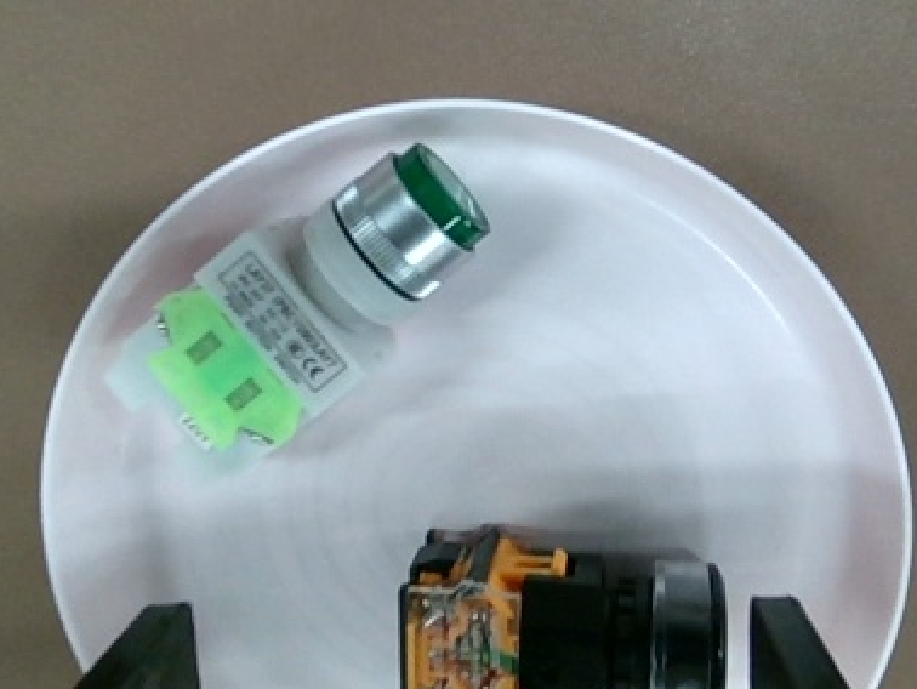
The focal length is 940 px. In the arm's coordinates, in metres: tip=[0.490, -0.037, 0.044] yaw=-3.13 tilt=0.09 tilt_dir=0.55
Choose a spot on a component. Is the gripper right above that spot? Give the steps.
Component: pixel (525, 629)
Spot straight below the gripper: (502, 500)
Error right in the picture ≈ 0.007 m
Error up in the picture ≈ -0.016 m
Picture right, in the arm's axes = (cos(yaw), sin(yaw)) = (cos(-3.13), sin(-3.13)) = (-1.000, -0.012)
Picture up, in the arm's axes = (-sin(yaw), cos(yaw)) = (0.012, -1.000)
Move = error right × picture right + error up × picture up = 0.007 × (-1.000, -0.012) + (-0.016) × (0.012, -1.000) = (-0.007, 0.016) m
Goal = tip + move = (0.490, -0.037) + (-0.007, 0.016) = (0.483, -0.021) m
Length of the move = √((-0.007)² + 0.016²) = 0.017 m
Lined up (within 0.02 m)? 0.017 < 0.02, so yes
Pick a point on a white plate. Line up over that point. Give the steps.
White plate: pixel (639, 369)
Spot straight below the gripper: (502, 500)
Error right in the picture ≈ 0.031 m
Error up in the picture ≈ 0.032 m
Picture right, in the arm's axes = (cos(yaw), sin(yaw)) = (cos(-3.13), sin(-3.13)) = (-1.000, -0.012)
Picture up, in the arm's axes = (-sin(yaw), cos(yaw)) = (0.012, -1.000)
Move = error right × picture right + error up × picture up = 0.031 × (-1.000, -0.012) + 0.032 × (0.012, -1.000) = (-0.031, -0.032) m
Goal = tip + move = (0.490, -0.037) + (-0.031, -0.032) = (0.459, -0.069) m
Length of the move = √((-0.031)² + (-0.032)²) = 0.045 m
Lined up before the move (within 0.02 m)? 0.045 ≥ 0.02, so no
